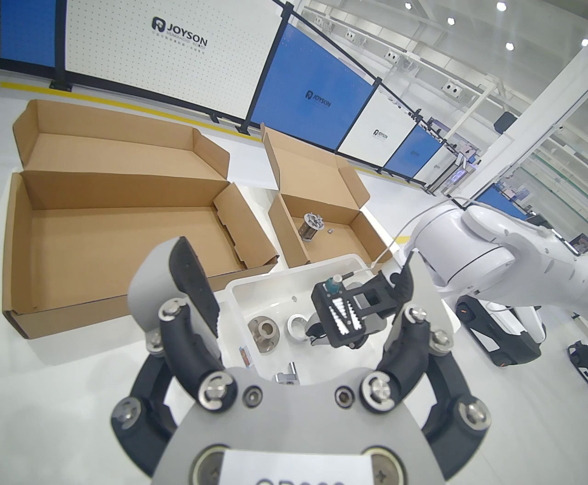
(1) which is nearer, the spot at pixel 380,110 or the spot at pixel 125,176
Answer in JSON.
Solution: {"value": "spot at pixel 125,176"}
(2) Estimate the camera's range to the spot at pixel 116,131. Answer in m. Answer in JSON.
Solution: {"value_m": 0.457}
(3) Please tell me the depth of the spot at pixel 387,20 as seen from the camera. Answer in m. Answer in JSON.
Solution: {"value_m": 4.151}
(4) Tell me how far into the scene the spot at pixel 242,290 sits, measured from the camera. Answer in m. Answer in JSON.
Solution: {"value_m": 0.311}
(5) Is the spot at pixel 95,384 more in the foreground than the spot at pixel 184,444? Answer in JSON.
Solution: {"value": false}
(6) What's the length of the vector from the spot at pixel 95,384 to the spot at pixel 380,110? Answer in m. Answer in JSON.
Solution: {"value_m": 2.699}
